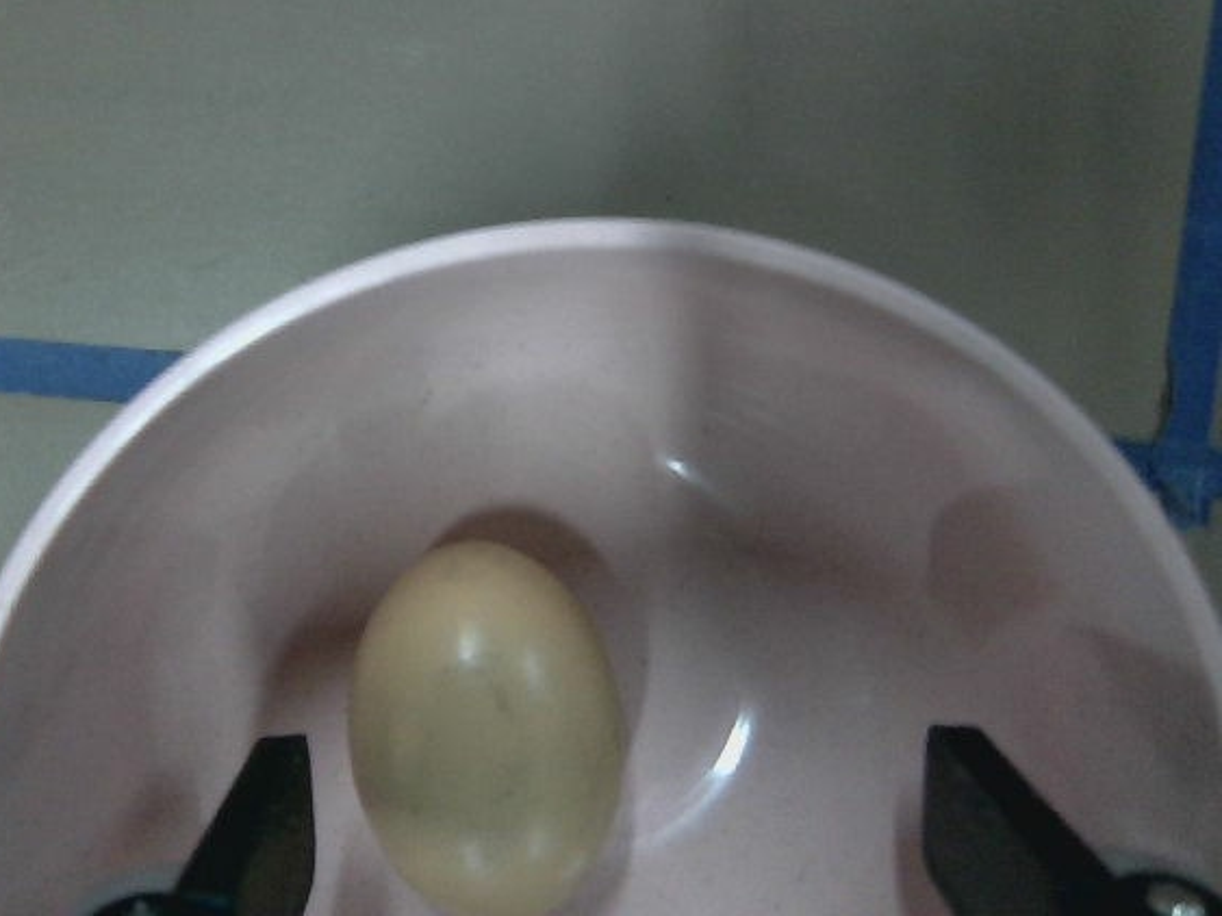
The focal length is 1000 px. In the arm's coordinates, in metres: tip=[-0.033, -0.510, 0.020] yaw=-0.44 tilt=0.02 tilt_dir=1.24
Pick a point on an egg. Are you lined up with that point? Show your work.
Egg: at (487, 719)
Where the gripper would land: (610, 758)
Offset right in the image ~ -0.019 m
Offset up in the image ~ 0.013 m
Image right, in the arm's axes = (cos(yaw), sin(yaw)) = (cos(-0.44), sin(-0.44)) = (0.905, -0.426)
Image up, in the arm's axes = (-sin(yaw), cos(yaw)) = (0.426, 0.905)
Move = offset right * image right + offset up * image up = -0.019 * (0.905, -0.426) + 0.013 * (0.426, 0.905) = (-0.012, 0.020) m
Target = tip + move = (-0.033, -0.510) + (-0.012, 0.020) = (-0.045, -0.490) m
Distance to move = sqrt((-0.012)**2 + 0.020**2) = 0.023 m
Lined up (within 0.02 m)? 0.023 >= 0.02, so no
